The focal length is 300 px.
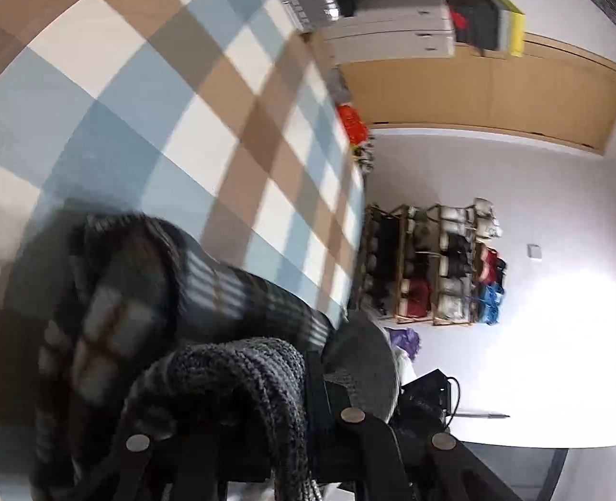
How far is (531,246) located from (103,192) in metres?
2.02

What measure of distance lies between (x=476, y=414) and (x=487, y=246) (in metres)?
0.96

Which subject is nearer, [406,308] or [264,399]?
[264,399]

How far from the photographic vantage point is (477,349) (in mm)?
1398

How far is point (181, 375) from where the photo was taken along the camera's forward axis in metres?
0.08

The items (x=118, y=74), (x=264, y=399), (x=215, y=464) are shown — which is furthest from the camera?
(x=118, y=74)

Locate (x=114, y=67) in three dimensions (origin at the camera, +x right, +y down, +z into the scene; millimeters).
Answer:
(-99, -101, 108)

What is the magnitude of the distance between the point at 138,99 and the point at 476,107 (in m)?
2.16

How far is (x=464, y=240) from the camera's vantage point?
54.19 inches

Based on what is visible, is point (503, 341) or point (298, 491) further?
point (503, 341)

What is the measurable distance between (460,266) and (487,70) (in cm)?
121.9

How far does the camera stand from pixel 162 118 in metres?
0.14

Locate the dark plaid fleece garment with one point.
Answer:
[174, 304]

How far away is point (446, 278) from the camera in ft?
4.55

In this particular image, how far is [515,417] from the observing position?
46.08 inches

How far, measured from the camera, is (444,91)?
1.59 meters

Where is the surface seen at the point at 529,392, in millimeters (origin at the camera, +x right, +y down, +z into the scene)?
(1303, 754, 1191)

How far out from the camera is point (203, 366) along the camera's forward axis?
8.0cm
